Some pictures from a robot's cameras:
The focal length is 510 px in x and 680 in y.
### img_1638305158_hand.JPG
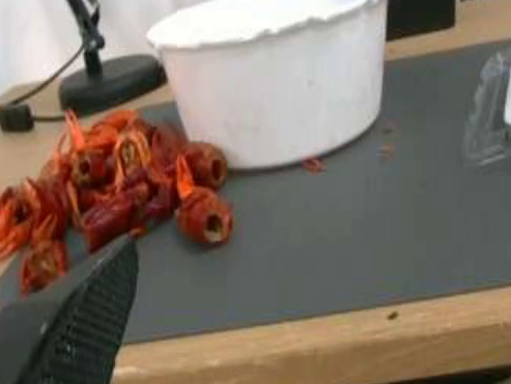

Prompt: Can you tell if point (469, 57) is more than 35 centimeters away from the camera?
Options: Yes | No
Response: Yes

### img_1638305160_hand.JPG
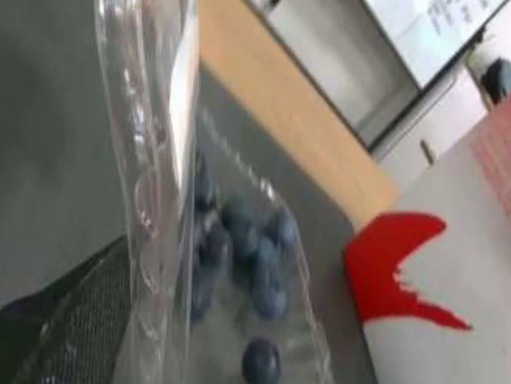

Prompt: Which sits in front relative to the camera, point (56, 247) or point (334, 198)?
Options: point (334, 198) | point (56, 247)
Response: point (56, 247)

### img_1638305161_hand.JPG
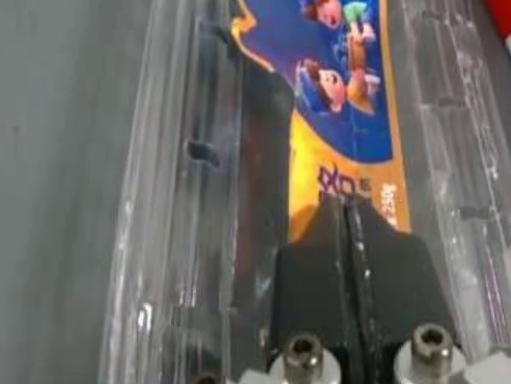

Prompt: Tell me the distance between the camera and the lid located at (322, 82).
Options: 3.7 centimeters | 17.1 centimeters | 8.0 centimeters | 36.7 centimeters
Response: 17.1 centimeters

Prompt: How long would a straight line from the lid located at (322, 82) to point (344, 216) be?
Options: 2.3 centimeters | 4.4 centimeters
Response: 4.4 centimeters

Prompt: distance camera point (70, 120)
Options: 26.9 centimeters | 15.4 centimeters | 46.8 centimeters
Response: 15.4 centimeters

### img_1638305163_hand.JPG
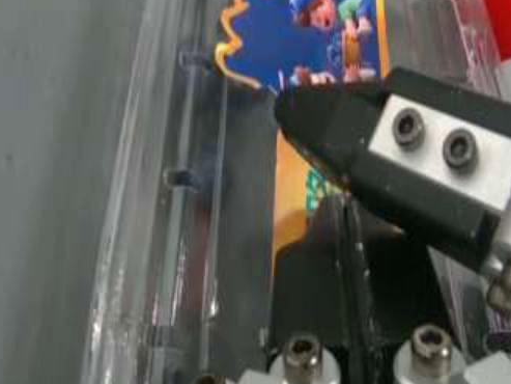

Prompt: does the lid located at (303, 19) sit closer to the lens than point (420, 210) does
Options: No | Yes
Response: No

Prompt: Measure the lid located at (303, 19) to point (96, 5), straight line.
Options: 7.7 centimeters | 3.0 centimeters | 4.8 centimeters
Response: 7.7 centimeters

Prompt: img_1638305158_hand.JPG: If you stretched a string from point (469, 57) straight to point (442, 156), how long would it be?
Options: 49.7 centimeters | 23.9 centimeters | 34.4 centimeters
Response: 23.9 centimeters

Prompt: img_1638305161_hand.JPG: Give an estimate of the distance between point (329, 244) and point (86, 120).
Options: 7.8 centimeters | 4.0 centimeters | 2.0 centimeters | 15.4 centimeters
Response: 7.8 centimeters

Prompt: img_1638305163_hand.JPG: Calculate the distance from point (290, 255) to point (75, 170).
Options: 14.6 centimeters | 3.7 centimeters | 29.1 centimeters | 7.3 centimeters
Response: 7.3 centimeters

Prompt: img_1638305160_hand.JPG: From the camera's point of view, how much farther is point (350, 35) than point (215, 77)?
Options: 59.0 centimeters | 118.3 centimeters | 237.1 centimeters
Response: 237.1 centimeters

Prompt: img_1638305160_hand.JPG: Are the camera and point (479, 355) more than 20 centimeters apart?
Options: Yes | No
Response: Yes

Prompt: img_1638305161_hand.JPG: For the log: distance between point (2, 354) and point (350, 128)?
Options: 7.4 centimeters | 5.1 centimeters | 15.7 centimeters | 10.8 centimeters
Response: 10.8 centimeters

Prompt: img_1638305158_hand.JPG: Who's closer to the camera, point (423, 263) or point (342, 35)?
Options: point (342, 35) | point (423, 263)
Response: point (423, 263)

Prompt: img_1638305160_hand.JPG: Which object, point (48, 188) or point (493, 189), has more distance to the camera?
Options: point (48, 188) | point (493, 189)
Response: point (493, 189)

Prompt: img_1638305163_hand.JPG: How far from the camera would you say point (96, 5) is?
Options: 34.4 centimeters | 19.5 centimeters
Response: 19.5 centimeters

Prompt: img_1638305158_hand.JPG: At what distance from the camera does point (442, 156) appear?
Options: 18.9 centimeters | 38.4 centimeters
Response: 38.4 centimeters

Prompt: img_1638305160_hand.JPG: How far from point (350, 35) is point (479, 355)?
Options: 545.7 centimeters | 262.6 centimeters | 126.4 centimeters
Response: 262.6 centimeters

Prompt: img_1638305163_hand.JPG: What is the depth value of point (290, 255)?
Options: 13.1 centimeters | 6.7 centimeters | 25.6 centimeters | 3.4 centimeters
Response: 13.1 centimeters

